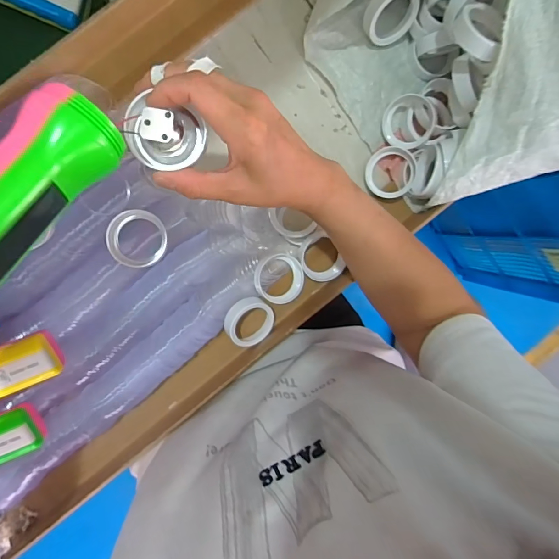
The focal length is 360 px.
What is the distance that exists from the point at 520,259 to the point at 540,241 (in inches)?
5.46

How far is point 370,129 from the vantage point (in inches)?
15.90

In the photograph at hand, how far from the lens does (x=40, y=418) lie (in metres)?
0.356

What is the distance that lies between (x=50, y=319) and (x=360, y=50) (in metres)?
0.424

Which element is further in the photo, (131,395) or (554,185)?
(554,185)

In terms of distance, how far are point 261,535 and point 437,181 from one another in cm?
34.1

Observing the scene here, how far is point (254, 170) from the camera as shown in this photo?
24.1 centimetres

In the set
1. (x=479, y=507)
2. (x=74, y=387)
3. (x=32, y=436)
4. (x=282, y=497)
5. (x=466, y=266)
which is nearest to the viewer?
(x=479, y=507)

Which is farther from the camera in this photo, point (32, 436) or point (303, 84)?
point (303, 84)

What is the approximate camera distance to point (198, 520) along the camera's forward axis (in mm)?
249

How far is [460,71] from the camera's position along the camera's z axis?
1.128 ft

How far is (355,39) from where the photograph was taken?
38.5 cm

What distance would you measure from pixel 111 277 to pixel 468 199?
98.7 cm

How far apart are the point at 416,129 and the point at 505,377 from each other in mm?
275

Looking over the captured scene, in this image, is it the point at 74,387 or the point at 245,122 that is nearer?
the point at 245,122

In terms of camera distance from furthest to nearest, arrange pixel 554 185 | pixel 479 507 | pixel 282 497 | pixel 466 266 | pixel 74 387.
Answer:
pixel 466 266 > pixel 554 185 > pixel 74 387 > pixel 282 497 > pixel 479 507

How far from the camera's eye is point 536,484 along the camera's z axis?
0.205 metres

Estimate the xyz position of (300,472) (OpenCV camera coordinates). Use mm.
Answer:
(15, 139, 262)

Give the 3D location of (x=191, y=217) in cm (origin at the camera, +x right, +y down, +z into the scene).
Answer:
(-9.0, -6.3, 36.9)

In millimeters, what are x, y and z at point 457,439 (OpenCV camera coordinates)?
(120, 108, 245)

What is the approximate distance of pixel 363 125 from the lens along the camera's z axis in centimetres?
40.3

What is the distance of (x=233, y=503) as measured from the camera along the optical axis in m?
0.245

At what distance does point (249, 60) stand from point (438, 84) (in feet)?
0.696
